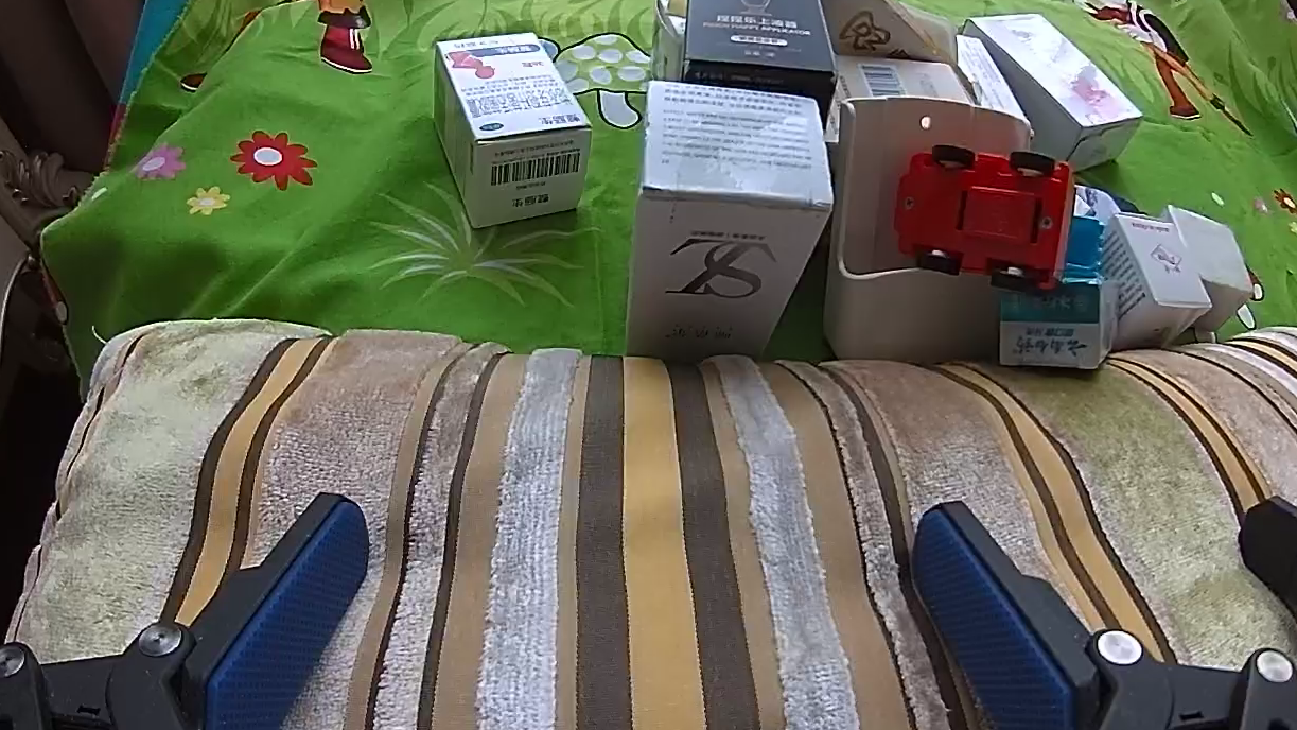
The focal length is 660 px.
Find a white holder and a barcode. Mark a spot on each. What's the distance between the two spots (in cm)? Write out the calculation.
White holder: at (876, 259), depth ≈ 19.5 cm
Barcode: at (536, 167), depth ≈ 21.2 cm
Offset across the image ≈ 11.3 cm
Depth offset = 21.2 - 19.5 = 1.7 cm
Distance = √(offset across the image² + depth offset²) = √(11.3² + 1.7²) = 11.4 cm
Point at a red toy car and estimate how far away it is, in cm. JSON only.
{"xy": [982, 211], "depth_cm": 16.2}
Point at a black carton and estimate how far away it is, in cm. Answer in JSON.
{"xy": [761, 15], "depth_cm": 16.3}
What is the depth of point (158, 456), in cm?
10.8
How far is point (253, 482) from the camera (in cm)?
10.7
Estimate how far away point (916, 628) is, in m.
0.09
